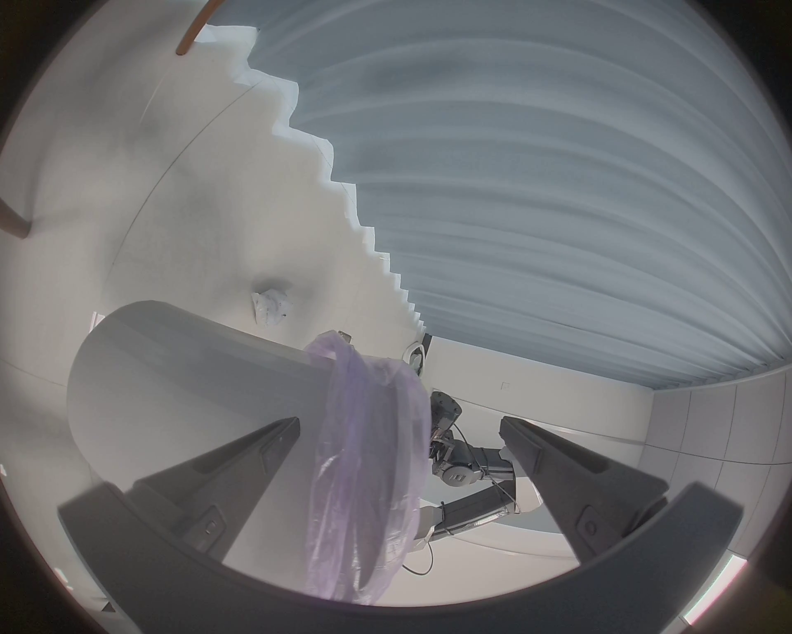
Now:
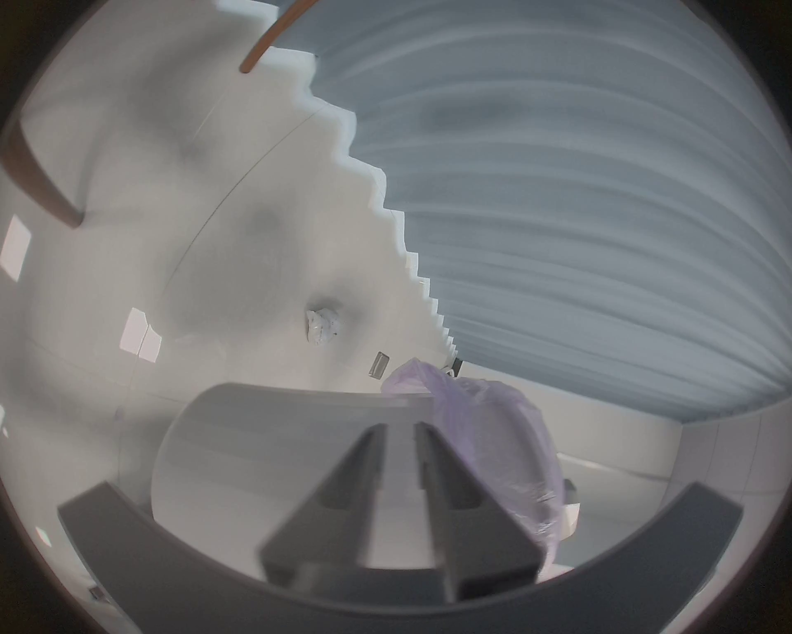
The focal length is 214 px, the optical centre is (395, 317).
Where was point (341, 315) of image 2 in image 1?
[290, 295]
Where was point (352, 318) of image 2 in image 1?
[304, 297]
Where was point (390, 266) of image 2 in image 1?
[344, 241]
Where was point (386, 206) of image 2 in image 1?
[334, 178]
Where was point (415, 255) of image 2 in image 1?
[370, 230]
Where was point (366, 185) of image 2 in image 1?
[313, 157]
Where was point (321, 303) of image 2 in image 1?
[268, 284]
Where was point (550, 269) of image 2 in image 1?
[508, 238]
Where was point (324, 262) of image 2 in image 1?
[268, 240]
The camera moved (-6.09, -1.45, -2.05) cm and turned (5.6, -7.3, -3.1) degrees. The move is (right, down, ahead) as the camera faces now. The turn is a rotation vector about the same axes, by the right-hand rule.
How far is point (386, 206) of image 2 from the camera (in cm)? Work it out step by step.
Match in image 1: (334, 178)
Lens distortion: too large to triangulate
Estimated depth ≈ 67.4 cm
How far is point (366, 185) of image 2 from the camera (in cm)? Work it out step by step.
Match in image 1: (313, 157)
Lens distortion: too large to triangulate
Estimated depth ≈ 61.8 cm
